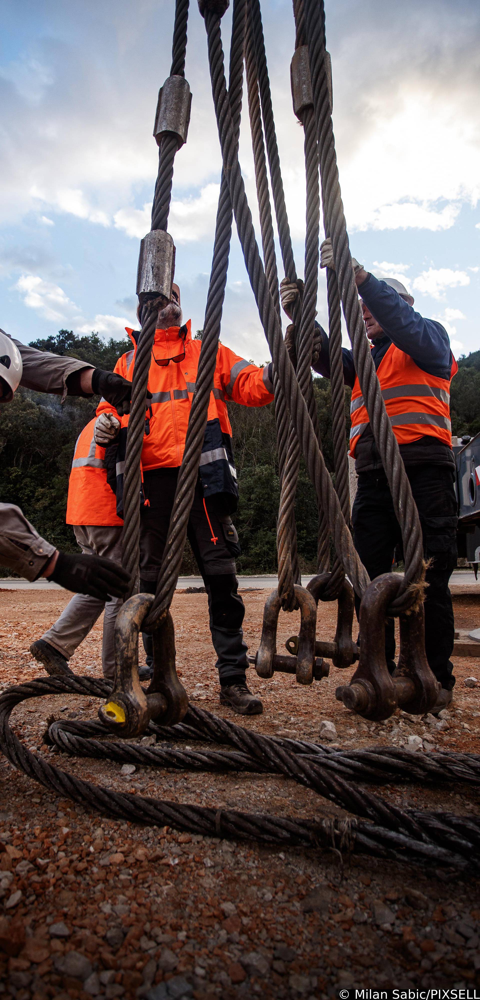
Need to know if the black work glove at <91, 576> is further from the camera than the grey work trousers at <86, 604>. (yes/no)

no

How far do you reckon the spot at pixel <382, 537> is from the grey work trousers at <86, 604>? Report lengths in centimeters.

145 cm

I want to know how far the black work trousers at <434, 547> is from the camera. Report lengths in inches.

110 in

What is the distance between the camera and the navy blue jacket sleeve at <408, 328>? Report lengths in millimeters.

2727 mm

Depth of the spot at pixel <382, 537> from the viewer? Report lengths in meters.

2.97 m

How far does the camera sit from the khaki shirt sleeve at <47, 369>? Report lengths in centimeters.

261 cm

